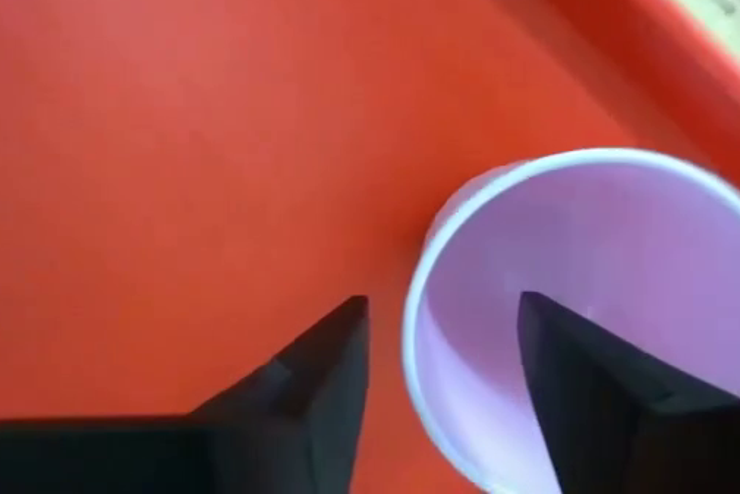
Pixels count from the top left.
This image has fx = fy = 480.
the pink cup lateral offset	7.0 centimeters to the right
